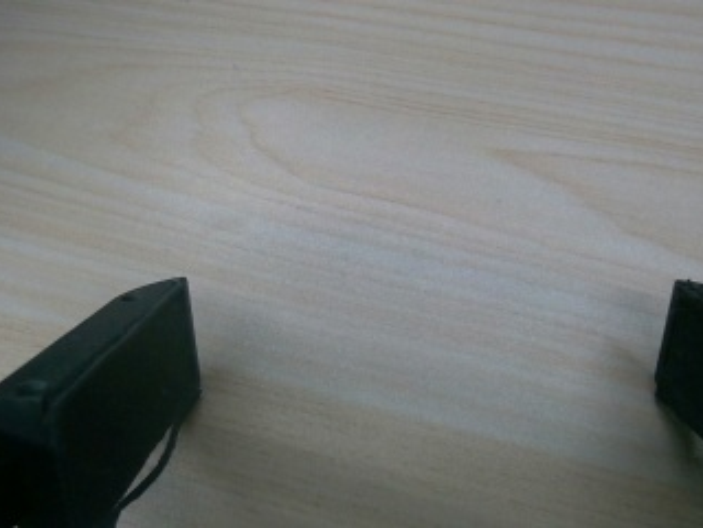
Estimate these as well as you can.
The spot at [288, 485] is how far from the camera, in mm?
about 90 millimetres
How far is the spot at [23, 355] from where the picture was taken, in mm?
about 105 millimetres
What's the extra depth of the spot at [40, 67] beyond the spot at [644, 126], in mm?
about 25 millimetres
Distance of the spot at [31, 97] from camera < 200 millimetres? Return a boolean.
true
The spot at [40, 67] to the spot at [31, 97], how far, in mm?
about 13 millimetres
